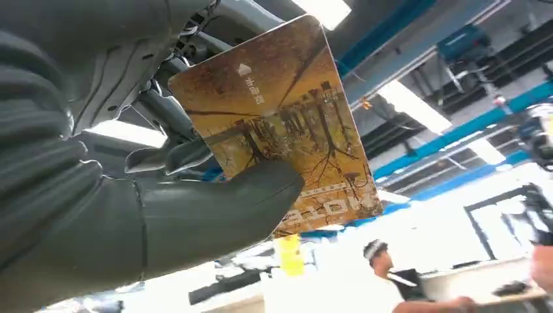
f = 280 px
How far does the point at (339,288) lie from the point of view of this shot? 21.8 inches.
